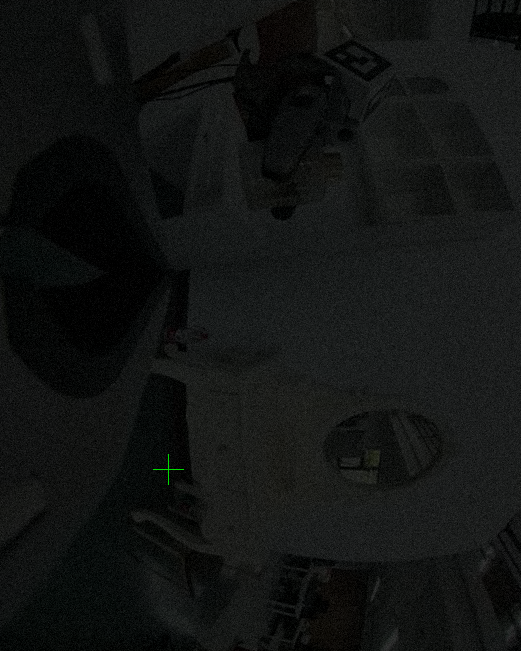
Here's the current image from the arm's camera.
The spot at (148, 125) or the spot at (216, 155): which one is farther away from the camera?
The spot at (148, 125).
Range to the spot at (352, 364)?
103.3 centimetres.
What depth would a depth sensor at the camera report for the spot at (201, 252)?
104.5 centimetres.
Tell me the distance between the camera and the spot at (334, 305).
106.9 centimetres.
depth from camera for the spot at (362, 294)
101.6 centimetres.
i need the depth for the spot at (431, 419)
85.9 centimetres.
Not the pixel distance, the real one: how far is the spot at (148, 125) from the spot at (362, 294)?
153.3 centimetres.
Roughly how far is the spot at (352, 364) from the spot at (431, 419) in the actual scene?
48.0 centimetres.
